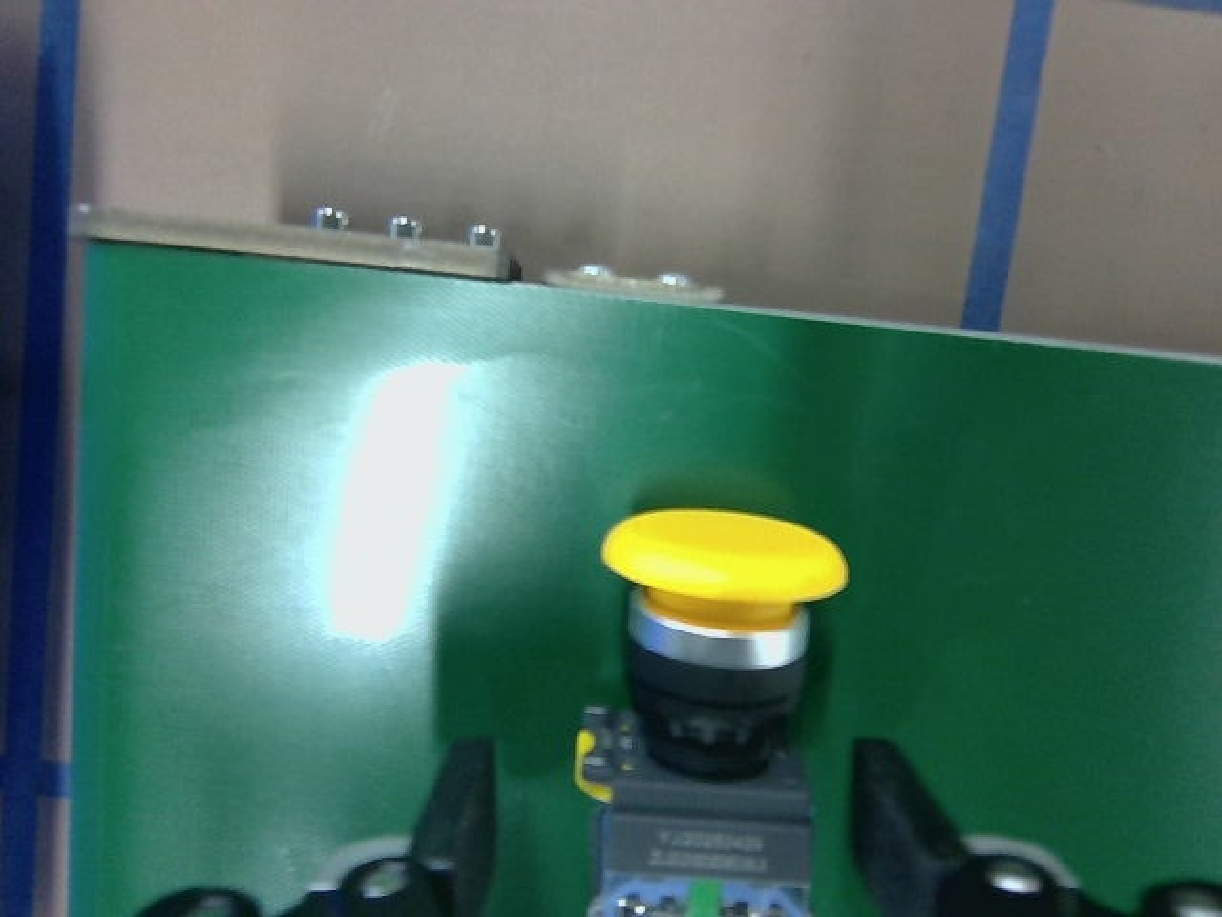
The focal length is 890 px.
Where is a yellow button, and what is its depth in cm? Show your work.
Position in the image: (718, 568)
Opposite edges: (605, 560), (846, 577)
Size in pixels = sqrt((846 - 605)^2 + (577 - 560)^2) = 242 px
Real size: about 4.3 cm
Distance = focal length * real size / size in pixels = 890 * 4.3 / 242 = 15.8 cm
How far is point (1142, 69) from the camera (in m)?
0.222
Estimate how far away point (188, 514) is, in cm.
16.7
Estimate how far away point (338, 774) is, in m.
0.173
